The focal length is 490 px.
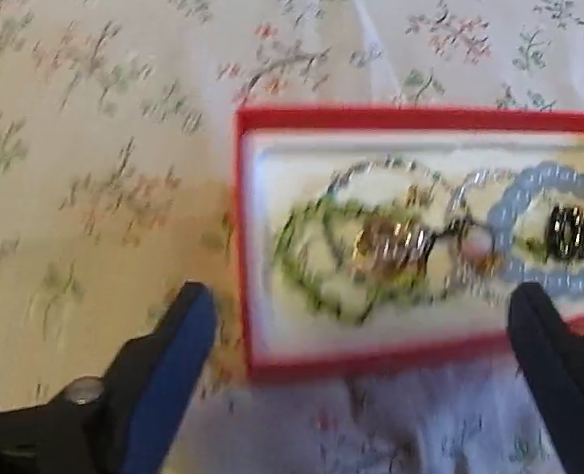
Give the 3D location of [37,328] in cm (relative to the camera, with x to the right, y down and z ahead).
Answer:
(-11.0, 4.2, 19.1)

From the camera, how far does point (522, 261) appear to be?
0.18 m

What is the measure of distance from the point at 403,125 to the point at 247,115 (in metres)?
0.06

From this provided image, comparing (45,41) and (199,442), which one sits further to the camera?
(45,41)

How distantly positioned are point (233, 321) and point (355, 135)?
89 millimetres

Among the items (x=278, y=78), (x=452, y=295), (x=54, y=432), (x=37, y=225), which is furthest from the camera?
(x=278, y=78)

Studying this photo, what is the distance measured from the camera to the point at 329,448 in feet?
0.59

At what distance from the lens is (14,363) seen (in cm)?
18.4

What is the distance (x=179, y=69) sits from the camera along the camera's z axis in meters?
0.24

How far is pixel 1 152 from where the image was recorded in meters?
0.22

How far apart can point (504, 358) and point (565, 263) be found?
5.1 cm

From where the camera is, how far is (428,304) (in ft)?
0.54

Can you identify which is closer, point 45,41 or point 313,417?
point 313,417

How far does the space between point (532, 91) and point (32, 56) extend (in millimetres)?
302

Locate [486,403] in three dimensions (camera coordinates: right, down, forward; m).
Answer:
(0.080, 0.074, 0.191)

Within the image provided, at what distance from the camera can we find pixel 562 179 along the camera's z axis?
0.624 ft

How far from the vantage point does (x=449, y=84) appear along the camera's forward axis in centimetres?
25.6

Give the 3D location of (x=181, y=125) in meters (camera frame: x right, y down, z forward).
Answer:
(-0.054, -0.052, 0.229)

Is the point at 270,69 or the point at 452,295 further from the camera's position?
the point at 270,69

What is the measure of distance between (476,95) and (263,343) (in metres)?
0.19

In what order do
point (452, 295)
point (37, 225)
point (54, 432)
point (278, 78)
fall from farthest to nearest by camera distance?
point (278, 78) → point (37, 225) → point (452, 295) → point (54, 432)

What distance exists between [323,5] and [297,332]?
0.654 ft

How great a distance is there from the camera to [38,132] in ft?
0.74
